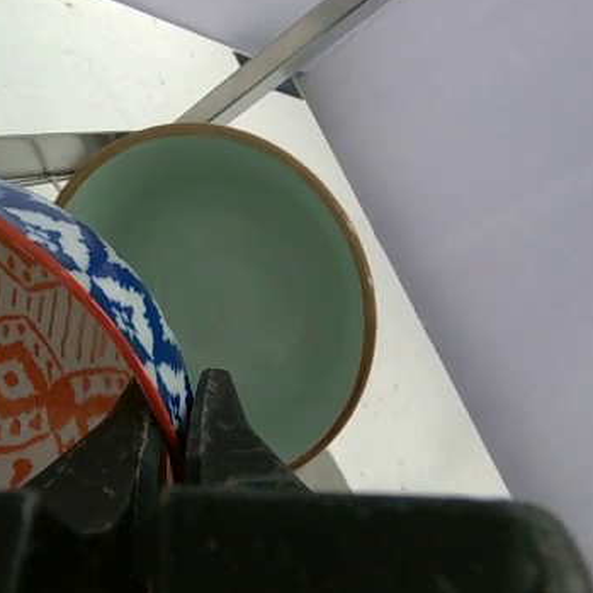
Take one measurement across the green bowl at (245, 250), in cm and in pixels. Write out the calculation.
Real size: about 10.9 cm
Edge pixels: (144, 131), (352, 406)
Size in pixels = sqrt((352 - 144)^2 + (406 - 131)^2) = 345 px
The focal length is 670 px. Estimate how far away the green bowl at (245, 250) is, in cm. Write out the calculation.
Depth = focal length * real size / size in pixels = 670 * 10.9 / 345 = 21.2 cm
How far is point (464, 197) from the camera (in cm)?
65.1
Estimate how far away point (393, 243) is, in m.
0.695
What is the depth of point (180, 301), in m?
0.246
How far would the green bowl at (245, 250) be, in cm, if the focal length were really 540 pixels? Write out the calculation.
Depth = focal length * real size / size in pixels = 540 * 10.9 / 345 = 17.1 cm
